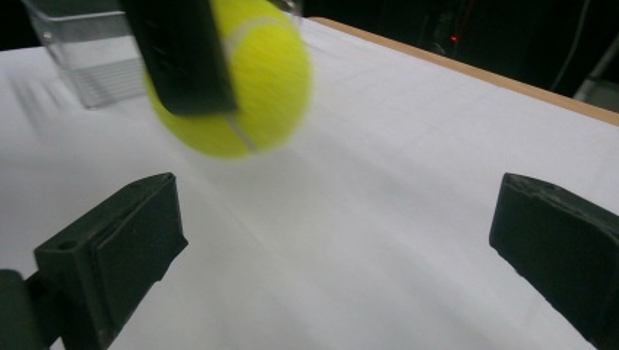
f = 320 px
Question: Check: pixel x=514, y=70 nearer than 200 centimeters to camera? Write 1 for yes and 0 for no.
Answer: 1

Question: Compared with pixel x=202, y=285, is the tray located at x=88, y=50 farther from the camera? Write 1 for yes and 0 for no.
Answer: 1

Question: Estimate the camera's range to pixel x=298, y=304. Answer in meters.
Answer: 0.15 meters

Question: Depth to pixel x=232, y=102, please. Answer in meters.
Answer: 0.10 meters

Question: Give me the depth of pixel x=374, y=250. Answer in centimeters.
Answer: 17 centimeters

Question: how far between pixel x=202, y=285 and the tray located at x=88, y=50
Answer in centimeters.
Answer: 22 centimeters

